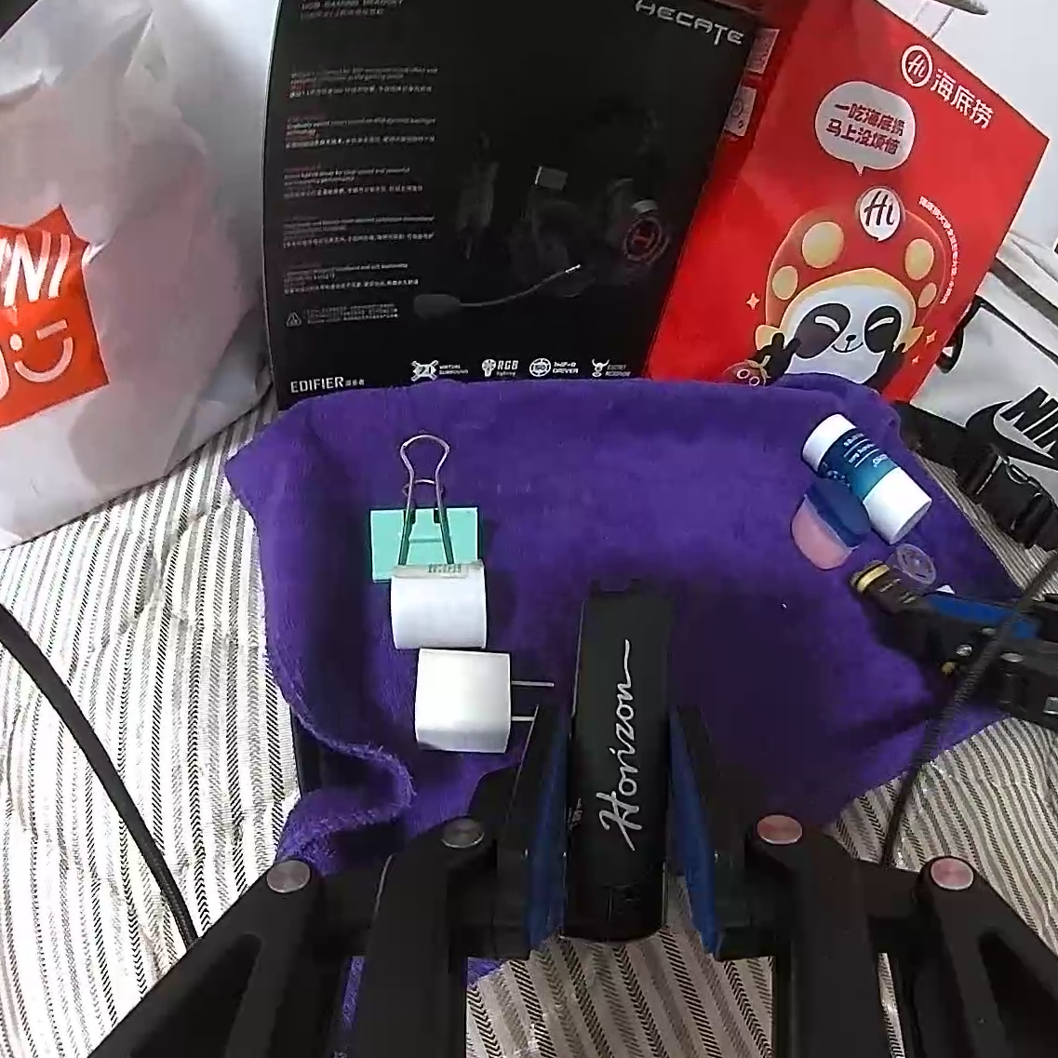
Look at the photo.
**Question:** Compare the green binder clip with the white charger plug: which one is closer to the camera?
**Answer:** The white charger plug, it seems.

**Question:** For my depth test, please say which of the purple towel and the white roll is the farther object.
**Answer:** I'd go with the purple towel.

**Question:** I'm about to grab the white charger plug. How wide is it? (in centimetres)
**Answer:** Maybe 2.8 cm.

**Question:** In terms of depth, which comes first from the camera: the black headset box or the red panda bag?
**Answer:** The black headset box, I think.

